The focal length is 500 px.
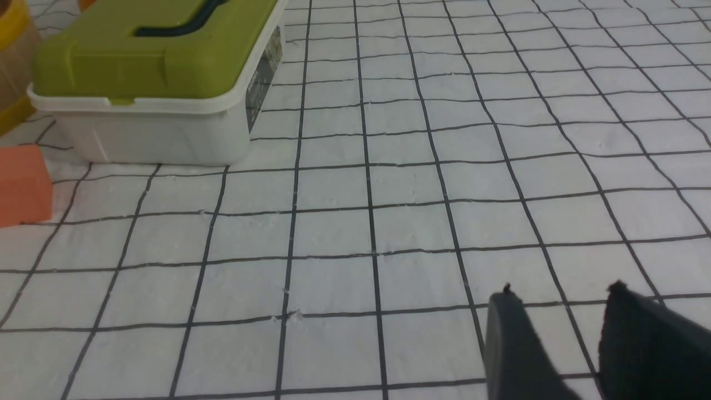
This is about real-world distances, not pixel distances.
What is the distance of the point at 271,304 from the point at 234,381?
0.05 m

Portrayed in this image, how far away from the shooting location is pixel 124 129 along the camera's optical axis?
371 millimetres

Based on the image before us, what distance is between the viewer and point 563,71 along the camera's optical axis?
471mm

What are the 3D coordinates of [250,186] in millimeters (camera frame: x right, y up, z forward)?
(-88, 17, 385)

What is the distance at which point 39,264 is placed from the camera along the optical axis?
34.2 cm

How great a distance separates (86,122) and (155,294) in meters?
0.14

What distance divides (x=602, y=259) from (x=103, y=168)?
1.236 feet

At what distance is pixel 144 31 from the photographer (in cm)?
35.0

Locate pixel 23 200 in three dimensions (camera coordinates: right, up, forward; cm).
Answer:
(-24.0, 0.6, 35.5)

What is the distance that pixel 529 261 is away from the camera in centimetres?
31.7

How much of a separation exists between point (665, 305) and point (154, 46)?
34.8cm

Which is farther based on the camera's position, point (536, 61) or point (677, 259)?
point (536, 61)

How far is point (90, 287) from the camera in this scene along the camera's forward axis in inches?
12.75

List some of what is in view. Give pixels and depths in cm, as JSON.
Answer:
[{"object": "box", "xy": [155, 67], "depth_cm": 32.8}]

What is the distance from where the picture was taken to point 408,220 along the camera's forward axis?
350 millimetres

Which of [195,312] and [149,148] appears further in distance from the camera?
[149,148]

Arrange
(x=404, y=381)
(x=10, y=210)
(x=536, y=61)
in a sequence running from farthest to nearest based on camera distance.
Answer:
(x=536, y=61) > (x=10, y=210) > (x=404, y=381)

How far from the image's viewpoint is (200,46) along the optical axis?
1.070 feet
